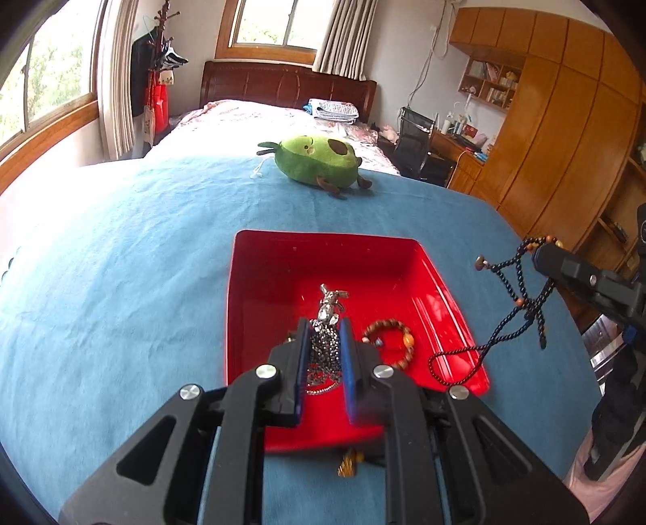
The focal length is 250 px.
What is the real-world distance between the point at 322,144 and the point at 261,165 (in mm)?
162

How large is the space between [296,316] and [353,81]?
2.676 metres

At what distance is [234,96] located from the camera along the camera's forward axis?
1.970m

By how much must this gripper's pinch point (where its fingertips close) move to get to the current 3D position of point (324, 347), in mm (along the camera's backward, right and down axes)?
(13, 0, 5)

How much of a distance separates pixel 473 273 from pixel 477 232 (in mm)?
195

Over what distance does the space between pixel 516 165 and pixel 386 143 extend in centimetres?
133.4

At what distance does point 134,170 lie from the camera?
17.78 inches

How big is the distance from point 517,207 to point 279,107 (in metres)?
2.339

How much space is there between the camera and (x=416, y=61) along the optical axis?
195.8 cm

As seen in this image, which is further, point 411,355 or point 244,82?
point 244,82

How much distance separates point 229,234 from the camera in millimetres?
361

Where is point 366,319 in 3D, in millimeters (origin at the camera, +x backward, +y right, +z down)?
(-311, 55, 69)

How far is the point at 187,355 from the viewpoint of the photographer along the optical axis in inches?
8.75

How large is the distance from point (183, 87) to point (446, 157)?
8.907 ft

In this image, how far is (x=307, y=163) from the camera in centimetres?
46.6

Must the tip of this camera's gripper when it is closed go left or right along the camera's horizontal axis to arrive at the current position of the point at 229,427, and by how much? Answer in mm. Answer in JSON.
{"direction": "left", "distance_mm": 25}

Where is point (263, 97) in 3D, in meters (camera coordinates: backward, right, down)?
(-2.050, -0.610, -1.701)

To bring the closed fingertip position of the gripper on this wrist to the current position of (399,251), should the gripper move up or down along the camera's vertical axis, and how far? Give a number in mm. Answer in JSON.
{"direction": "up", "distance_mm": 55}

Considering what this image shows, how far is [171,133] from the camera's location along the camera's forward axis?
1.453m

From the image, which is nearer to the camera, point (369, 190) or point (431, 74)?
point (369, 190)

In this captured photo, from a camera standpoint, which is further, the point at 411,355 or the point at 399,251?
the point at 399,251

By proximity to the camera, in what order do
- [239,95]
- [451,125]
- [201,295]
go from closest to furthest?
[201,295], [239,95], [451,125]

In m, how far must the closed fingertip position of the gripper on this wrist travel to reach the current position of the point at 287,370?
0.048

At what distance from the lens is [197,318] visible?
25.5 centimetres

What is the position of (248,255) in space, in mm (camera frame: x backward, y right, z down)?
(-297, -93, -13)

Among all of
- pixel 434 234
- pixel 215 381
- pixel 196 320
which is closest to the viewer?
pixel 215 381

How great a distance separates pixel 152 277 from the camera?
27.4 cm
